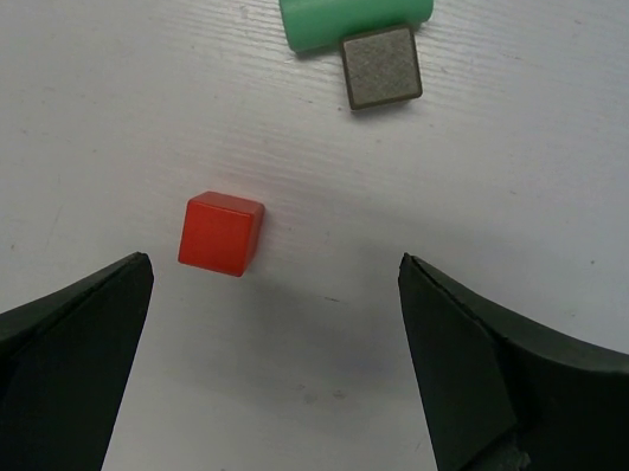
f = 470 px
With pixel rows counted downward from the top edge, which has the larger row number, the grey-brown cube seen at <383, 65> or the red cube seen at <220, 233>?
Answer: the red cube
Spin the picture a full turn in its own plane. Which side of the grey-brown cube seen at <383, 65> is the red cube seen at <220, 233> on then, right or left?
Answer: left
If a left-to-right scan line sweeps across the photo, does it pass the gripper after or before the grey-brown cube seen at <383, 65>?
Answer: before
